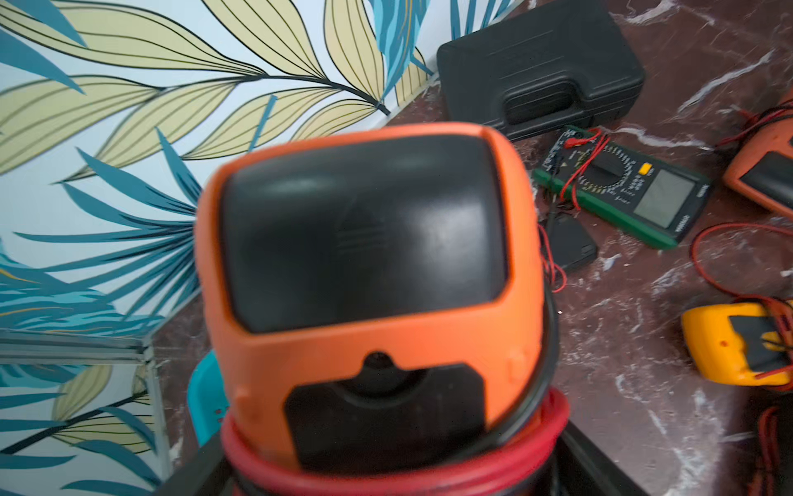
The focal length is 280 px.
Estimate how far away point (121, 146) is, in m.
0.349
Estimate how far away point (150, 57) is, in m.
0.314
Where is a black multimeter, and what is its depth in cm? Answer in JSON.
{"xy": [642, 193], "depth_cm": 31.7}
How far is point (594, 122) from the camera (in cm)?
37.4
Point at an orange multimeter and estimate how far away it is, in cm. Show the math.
Pixel: (395, 329)
Edges: (208, 327), (542, 275)
Apparent span = sqrt((542 - 208)^2 + (327 - 275)^2) = 338 px
Real span ≈ 7.0 cm
Distance from the camera = focal length * real span / apparent span = 280 * 7.0 / 338 = 5.8 cm
